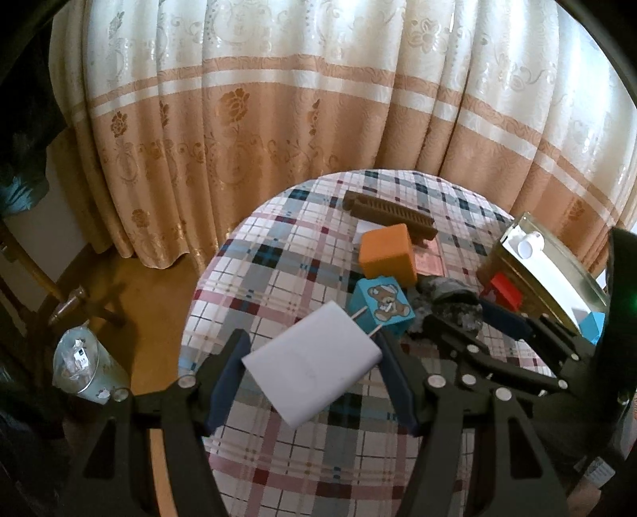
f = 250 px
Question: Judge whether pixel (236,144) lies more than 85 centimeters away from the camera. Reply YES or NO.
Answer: NO

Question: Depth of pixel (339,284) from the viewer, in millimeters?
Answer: 201 millimeters

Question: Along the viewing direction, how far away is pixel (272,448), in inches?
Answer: 4.3 inches

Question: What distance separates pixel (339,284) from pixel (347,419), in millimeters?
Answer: 109 millimeters

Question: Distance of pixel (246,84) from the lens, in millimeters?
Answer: 389 millimeters

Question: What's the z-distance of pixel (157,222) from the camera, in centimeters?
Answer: 71.3 centimeters

